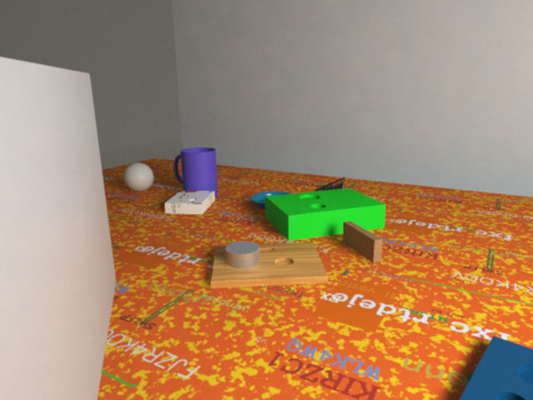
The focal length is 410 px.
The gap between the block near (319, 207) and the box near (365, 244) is 3 cm.
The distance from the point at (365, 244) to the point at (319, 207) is 14 cm.
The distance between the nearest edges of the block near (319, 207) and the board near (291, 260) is 3 cm.
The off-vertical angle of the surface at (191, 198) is 90 degrees.
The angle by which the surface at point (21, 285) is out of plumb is 0 degrees.
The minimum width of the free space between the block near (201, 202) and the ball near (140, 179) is 11 cm.
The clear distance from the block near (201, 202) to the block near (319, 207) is 12 cm.
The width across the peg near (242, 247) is 5 cm.
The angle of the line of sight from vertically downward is 74 degrees.
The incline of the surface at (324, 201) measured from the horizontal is 3 degrees.
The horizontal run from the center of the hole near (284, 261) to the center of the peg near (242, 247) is 6 cm.
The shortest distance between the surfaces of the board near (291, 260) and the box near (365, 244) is 5 cm.
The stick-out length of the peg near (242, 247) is 2 cm.
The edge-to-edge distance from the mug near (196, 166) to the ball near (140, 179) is 5 cm.
